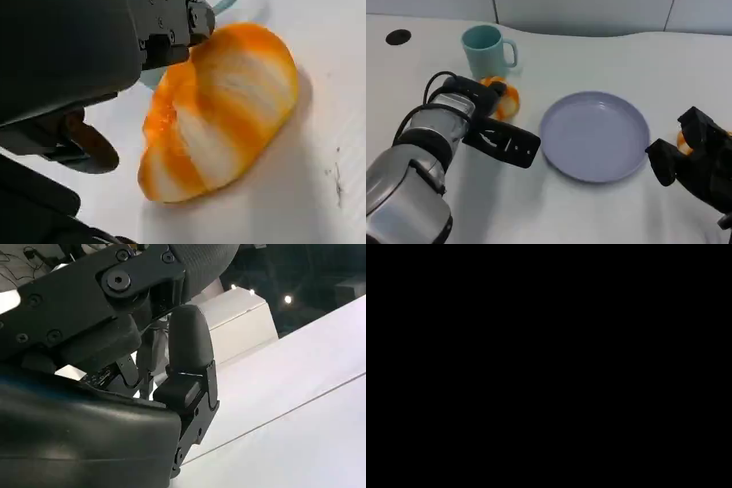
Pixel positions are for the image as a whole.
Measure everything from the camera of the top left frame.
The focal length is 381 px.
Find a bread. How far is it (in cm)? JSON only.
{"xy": [222, 113], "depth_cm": 17.2}
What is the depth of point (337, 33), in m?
0.209
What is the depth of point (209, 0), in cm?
35.5
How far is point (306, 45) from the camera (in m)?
0.221
